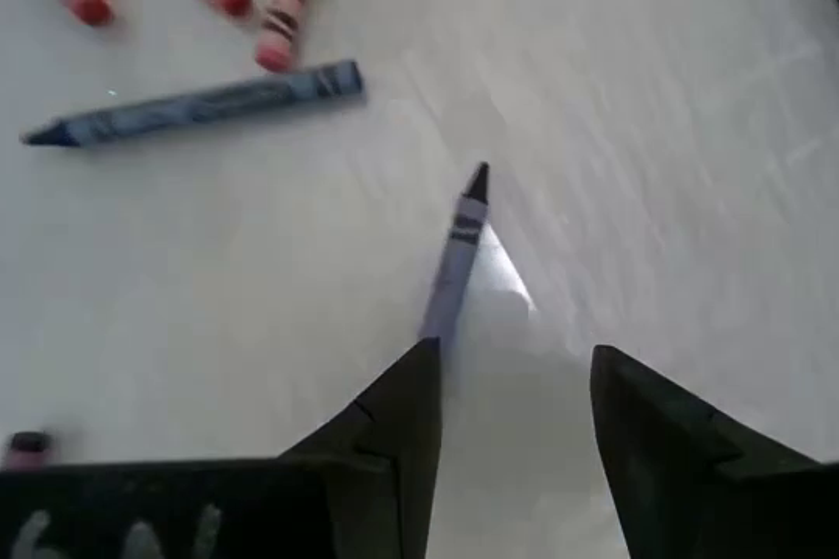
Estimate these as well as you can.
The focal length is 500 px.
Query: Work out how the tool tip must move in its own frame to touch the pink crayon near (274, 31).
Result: Measured from the fingertips in the gripper's frame, the pink crayon near (274, 31) lies 72 mm left, 74 mm up and 79 mm forward.
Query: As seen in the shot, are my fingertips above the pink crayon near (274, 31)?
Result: No.
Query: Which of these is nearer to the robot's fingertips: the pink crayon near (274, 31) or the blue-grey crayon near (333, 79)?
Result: Weighing the pink crayon near (274, 31) against the blue-grey crayon near (333, 79), the one closer to the hand is the blue-grey crayon.
